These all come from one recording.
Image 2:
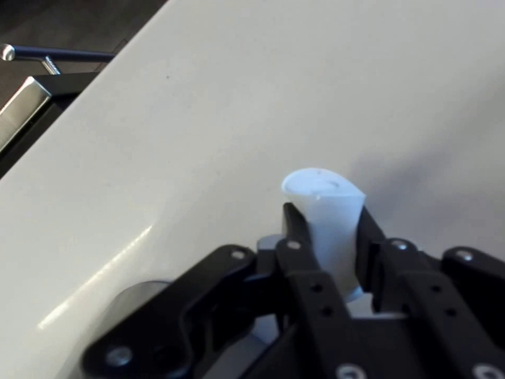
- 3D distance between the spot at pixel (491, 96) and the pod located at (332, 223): 139 millimetres
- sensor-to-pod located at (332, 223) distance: 153 millimetres
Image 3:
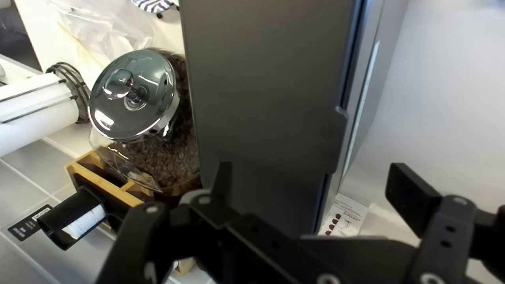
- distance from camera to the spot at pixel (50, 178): 654 millimetres
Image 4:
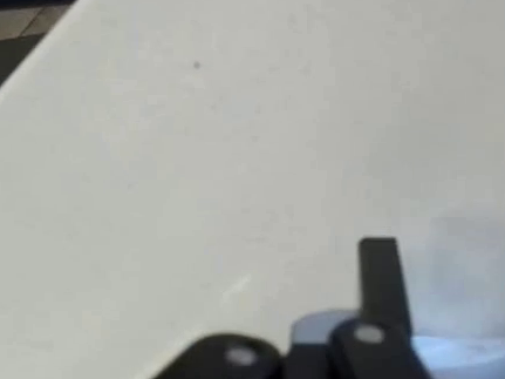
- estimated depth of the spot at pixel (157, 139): 191 millimetres
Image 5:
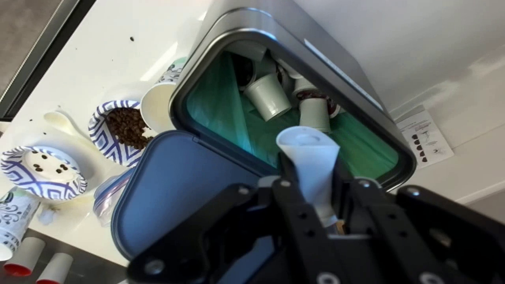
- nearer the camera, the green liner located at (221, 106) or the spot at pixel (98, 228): the green liner located at (221, 106)
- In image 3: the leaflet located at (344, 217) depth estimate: 505 millimetres
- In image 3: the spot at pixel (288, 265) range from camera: 74 millimetres
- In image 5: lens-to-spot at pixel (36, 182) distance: 601 millimetres
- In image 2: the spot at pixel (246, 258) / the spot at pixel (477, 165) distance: 182 millimetres
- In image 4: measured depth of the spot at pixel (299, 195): 189 millimetres
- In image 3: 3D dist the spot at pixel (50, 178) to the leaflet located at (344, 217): 636 millimetres
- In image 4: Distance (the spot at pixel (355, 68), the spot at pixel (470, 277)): 53 millimetres
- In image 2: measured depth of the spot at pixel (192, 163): 233 millimetres
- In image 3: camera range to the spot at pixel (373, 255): 89 millimetres
